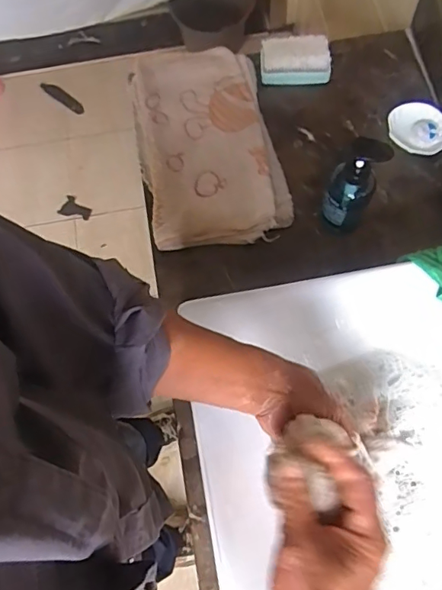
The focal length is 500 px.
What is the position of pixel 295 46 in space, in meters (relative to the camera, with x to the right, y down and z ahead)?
(0.136, -0.446, 0.926)

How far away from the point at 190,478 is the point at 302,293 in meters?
0.29

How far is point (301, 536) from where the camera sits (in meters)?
0.34

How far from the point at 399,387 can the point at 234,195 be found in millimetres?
386

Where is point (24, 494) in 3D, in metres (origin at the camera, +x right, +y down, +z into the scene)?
(-0.087, 0.089, 0.221)

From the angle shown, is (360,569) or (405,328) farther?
(405,328)

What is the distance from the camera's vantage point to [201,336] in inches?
18.09

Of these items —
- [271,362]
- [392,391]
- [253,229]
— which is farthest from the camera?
[253,229]

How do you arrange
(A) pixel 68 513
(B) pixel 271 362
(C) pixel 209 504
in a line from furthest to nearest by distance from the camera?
(C) pixel 209 504 → (B) pixel 271 362 → (A) pixel 68 513

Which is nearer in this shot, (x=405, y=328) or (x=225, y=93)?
(x=405, y=328)

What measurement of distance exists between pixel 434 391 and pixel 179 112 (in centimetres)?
62.4

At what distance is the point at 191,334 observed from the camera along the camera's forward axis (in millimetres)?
452

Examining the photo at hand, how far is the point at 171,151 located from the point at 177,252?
7.21 inches

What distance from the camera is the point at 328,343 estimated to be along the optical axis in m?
0.64

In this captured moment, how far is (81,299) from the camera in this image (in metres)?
0.38

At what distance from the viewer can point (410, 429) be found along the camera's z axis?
1.991ft

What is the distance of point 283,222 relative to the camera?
81.7 centimetres

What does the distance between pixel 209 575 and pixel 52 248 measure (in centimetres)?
47.0

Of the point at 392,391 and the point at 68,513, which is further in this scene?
the point at 392,391

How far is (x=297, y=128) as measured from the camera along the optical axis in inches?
35.89

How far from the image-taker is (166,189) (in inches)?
32.58

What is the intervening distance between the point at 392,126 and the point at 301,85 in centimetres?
19.5

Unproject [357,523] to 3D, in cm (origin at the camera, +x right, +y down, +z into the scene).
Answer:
(9.5, 16.0, 33.9)
